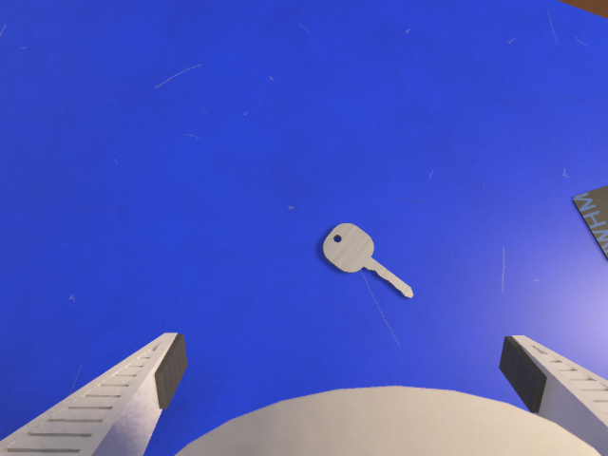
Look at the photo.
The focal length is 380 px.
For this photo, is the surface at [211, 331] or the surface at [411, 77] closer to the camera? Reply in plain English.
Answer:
In the comparison between the surface at [211, 331] and the surface at [411, 77], the closer to the camera is the surface at [211, 331].
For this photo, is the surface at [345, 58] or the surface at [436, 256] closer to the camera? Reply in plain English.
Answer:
In the comparison between the surface at [345, 58] and the surface at [436, 256], the closer to the camera is the surface at [436, 256].
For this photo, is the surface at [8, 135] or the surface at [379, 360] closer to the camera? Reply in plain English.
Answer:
In the comparison between the surface at [8, 135] and the surface at [379, 360], the closer to the camera is the surface at [379, 360].
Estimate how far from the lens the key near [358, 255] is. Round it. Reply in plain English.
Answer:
In this image, the depth of the key near [358, 255] is roughly 18 cm.
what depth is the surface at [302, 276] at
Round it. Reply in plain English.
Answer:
The z-distance from the camera to the surface at [302, 276] is 18 cm.
